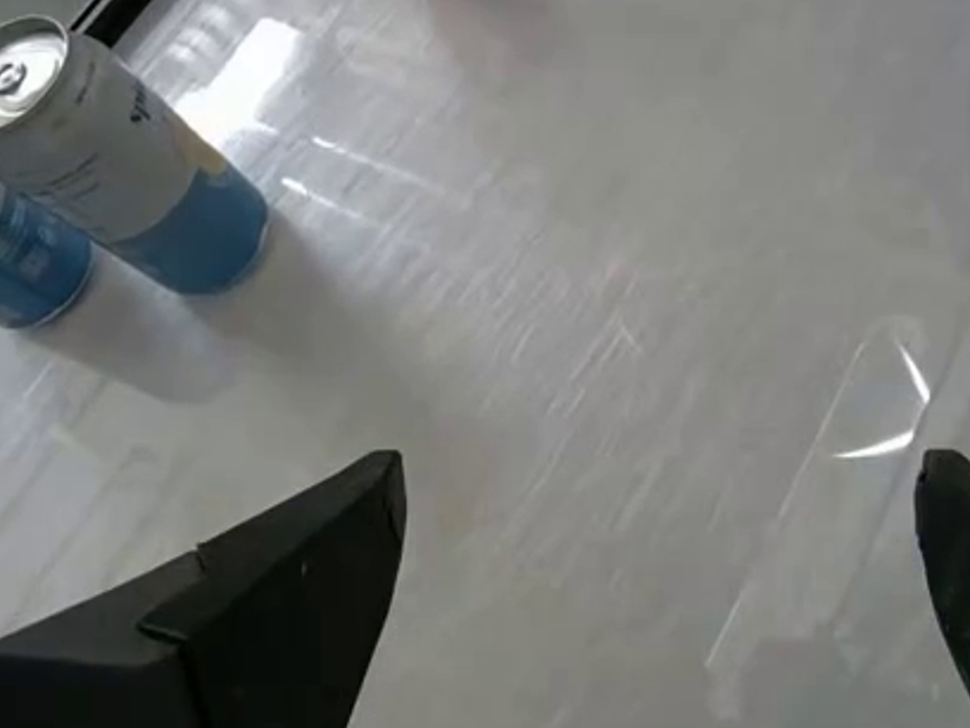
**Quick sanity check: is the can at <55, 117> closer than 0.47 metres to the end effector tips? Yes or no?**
Yes

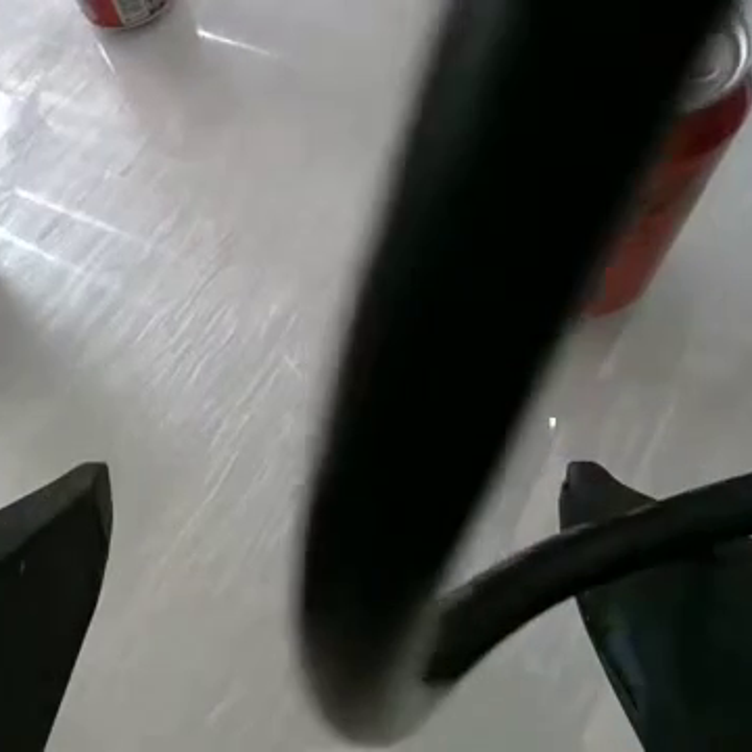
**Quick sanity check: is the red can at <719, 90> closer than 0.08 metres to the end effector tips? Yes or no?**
No

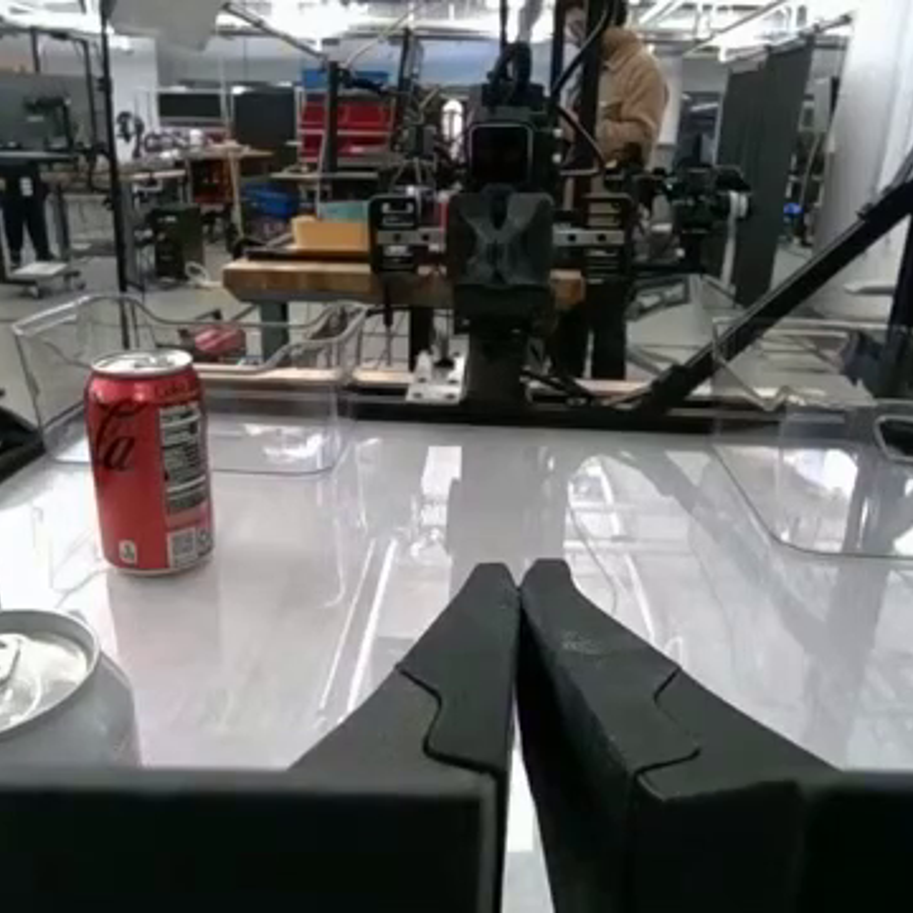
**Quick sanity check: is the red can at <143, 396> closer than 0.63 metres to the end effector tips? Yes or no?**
Yes

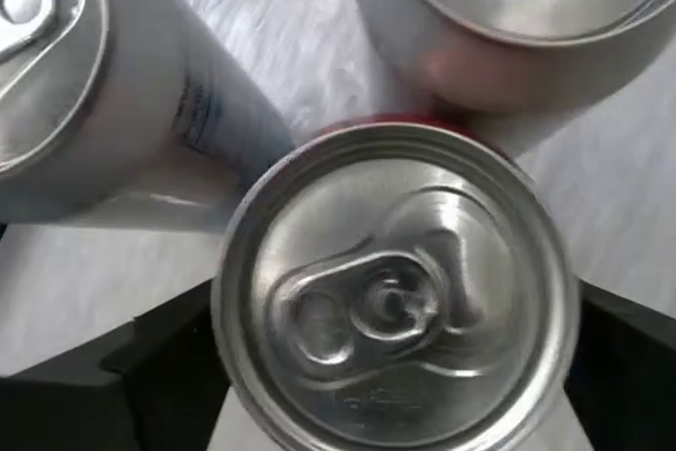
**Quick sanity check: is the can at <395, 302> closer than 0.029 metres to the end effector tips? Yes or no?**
No

